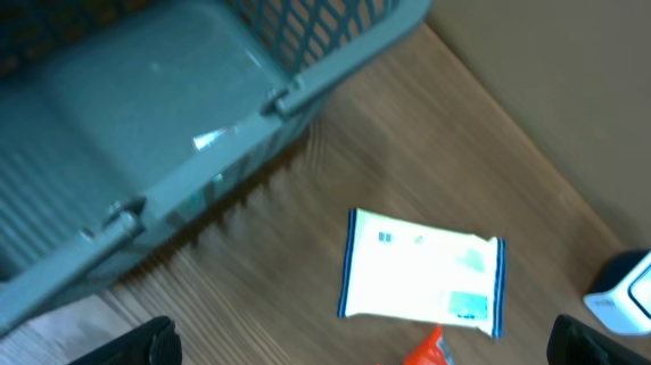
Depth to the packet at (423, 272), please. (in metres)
0.49 m.
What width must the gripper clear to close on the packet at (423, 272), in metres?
0.12 m.
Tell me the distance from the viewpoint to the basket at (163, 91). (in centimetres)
43 cm.
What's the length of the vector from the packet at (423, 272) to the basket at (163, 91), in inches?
15 in.
